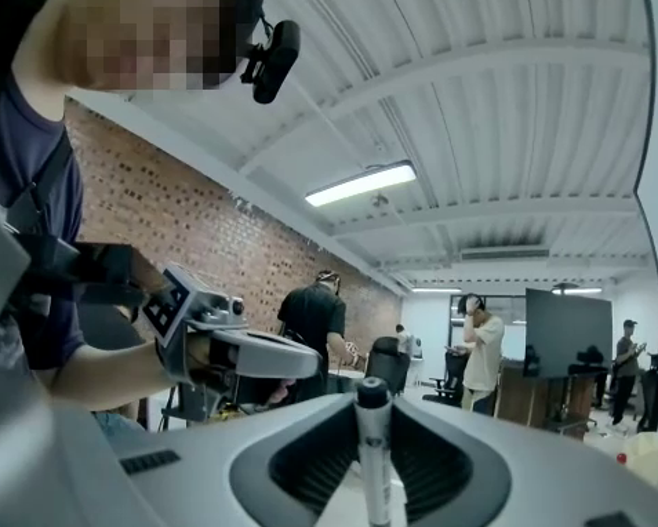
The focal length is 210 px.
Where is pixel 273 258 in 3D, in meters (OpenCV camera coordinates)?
(-0.705, -0.066, 2.692)

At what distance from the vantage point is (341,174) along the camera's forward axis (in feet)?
7.755

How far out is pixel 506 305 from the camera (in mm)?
3657

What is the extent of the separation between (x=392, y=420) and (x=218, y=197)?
257.2 cm

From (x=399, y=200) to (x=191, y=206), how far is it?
2381mm

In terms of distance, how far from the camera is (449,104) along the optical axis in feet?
4.114

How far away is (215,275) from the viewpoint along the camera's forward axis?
7.041ft

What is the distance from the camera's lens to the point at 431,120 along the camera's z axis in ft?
4.745

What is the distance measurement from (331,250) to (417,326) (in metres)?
2.936

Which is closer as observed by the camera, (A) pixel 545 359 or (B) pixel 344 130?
(A) pixel 545 359

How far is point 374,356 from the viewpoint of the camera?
1.836 metres

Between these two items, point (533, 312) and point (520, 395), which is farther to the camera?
point (520, 395)

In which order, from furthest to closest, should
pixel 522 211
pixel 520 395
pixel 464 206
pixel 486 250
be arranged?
pixel 486 250, pixel 464 206, pixel 522 211, pixel 520 395

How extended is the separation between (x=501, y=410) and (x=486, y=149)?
265.5 centimetres

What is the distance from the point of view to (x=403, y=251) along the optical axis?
3952mm

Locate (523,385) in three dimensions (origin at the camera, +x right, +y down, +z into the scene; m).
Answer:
(1.900, 1.205, 1.275)

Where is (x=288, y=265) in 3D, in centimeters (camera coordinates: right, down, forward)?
(-54.3, 2.4, 286.0)

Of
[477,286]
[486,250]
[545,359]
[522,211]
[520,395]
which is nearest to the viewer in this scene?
[545,359]

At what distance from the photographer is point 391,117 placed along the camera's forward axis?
1.546 metres

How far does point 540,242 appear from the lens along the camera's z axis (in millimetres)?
2346

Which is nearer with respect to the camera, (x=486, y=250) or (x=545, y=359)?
(x=545, y=359)

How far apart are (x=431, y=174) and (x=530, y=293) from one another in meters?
1.563

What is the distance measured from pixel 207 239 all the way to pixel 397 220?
7.713 feet
